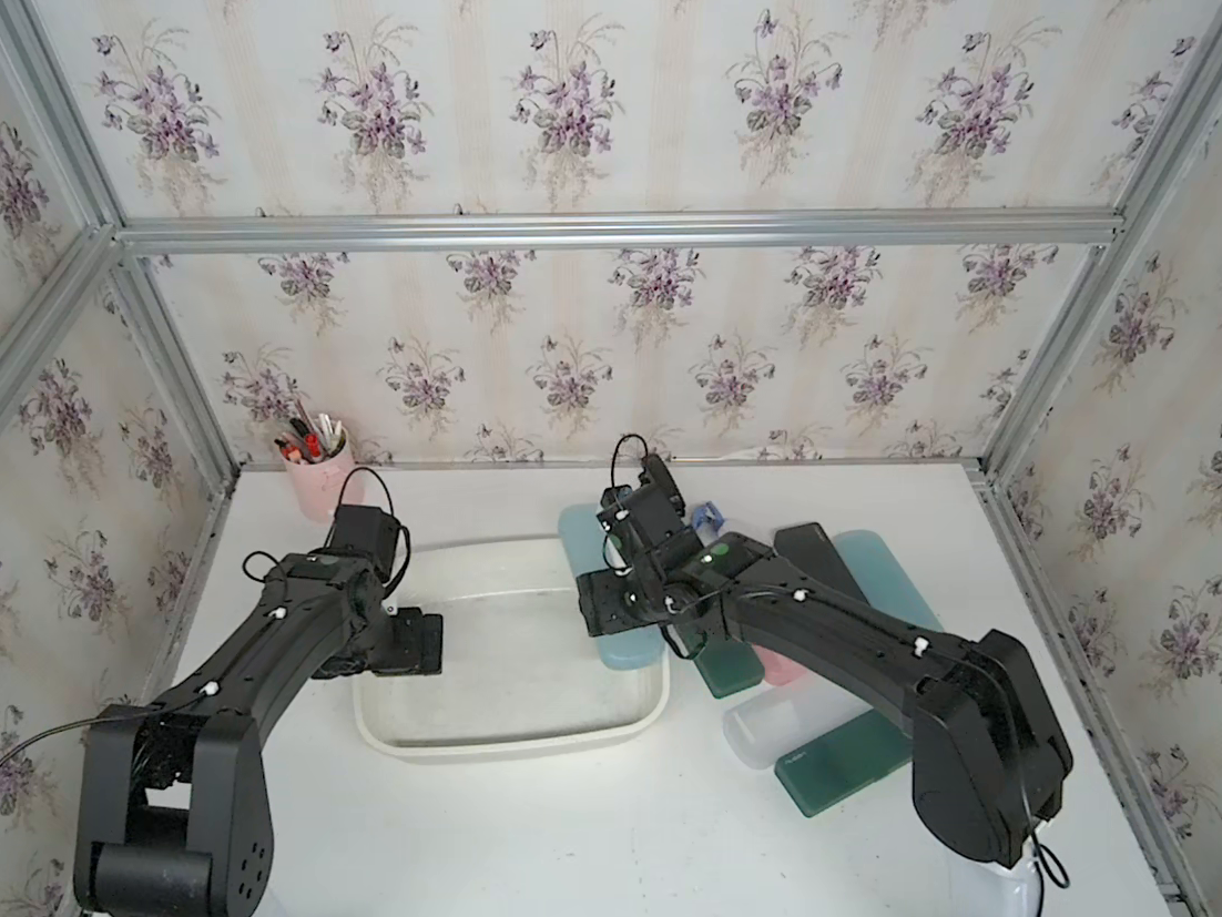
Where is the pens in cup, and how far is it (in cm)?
(301, 442), 109.6 cm
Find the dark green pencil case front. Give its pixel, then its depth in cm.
(821, 774), 90.9 cm
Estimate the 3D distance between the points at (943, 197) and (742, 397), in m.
0.357
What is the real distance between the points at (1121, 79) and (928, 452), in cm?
54.2
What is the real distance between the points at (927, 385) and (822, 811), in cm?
64.6
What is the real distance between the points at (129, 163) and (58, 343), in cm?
23.4
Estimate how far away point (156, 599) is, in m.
1.089
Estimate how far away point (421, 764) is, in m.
0.930
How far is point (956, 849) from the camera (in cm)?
54.3
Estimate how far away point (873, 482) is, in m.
1.229
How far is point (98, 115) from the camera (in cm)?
86.6
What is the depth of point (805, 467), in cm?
126.5
